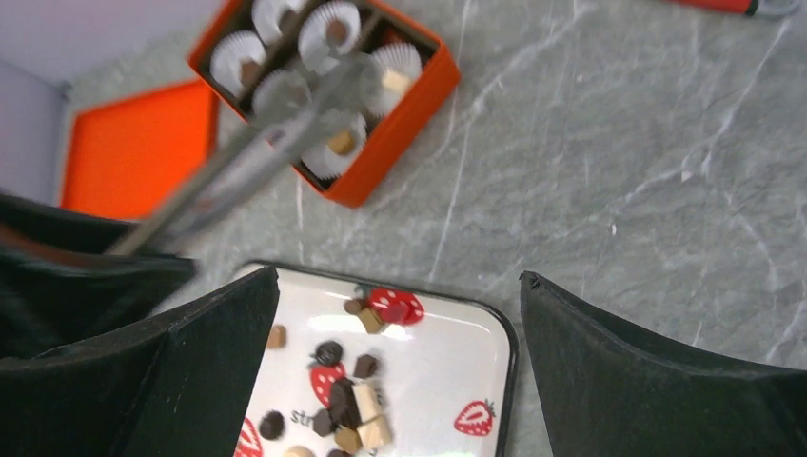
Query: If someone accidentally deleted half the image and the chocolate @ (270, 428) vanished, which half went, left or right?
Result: left
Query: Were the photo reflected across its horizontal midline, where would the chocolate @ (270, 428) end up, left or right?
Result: left
